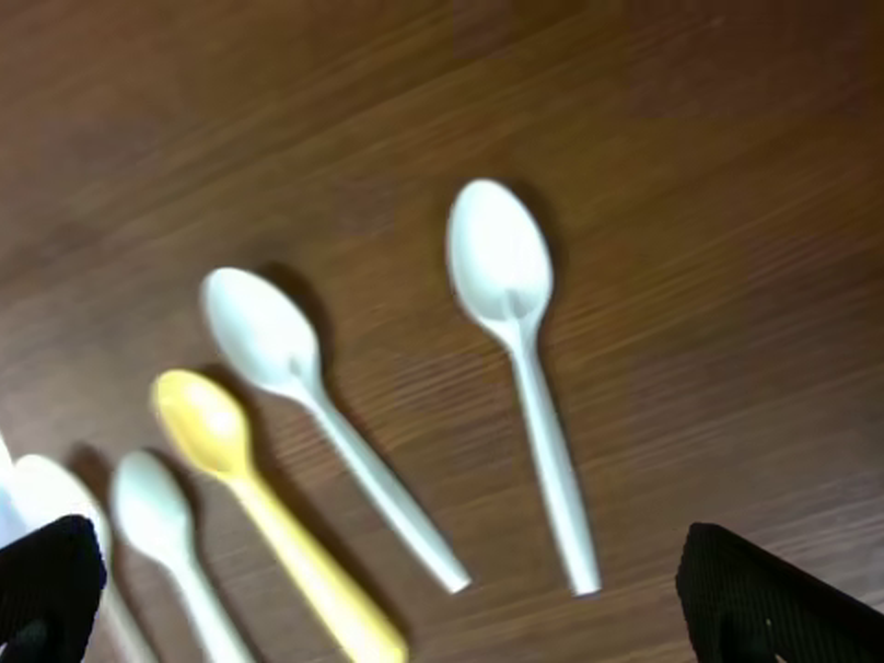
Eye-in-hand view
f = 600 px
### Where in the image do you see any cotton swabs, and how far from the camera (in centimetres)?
No cotton swabs in view.

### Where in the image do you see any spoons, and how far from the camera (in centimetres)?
(501, 277), 24.2 centimetres

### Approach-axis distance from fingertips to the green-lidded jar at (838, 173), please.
Can't see any green-lidded jar.

